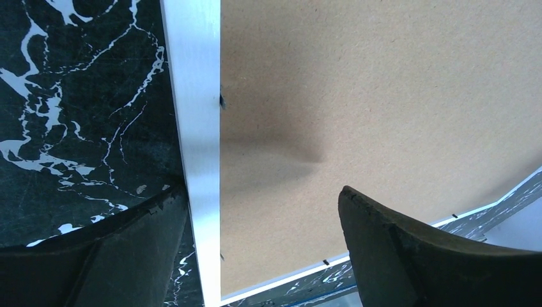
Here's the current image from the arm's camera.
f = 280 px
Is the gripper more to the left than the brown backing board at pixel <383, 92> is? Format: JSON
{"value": true}
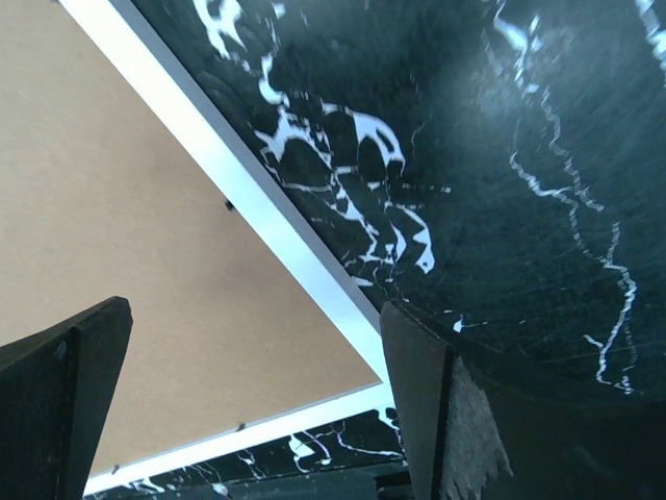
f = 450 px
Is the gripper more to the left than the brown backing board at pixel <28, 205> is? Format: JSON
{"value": false}
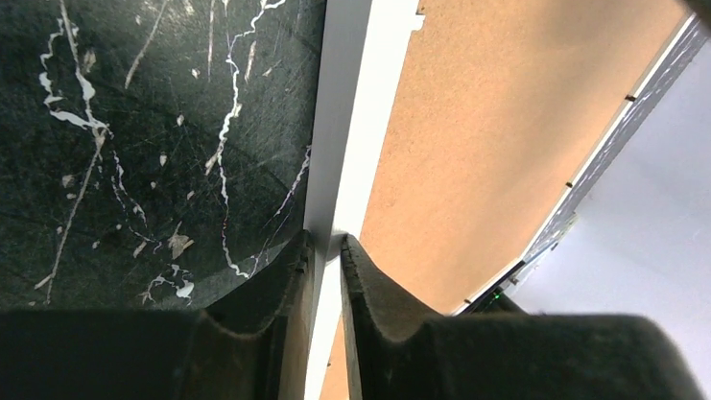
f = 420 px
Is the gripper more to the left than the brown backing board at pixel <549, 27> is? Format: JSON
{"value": true}
